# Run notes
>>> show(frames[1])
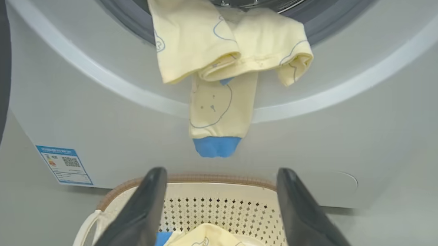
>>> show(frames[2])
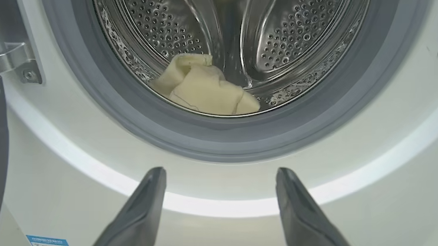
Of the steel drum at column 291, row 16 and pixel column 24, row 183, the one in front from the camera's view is pixel column 24, row 183.
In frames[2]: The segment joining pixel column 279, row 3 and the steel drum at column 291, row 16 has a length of 3.7 centimeters.
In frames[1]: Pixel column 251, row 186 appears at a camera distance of 42.1 centimeters.
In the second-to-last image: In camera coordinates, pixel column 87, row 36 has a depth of 32.9 centimeters.
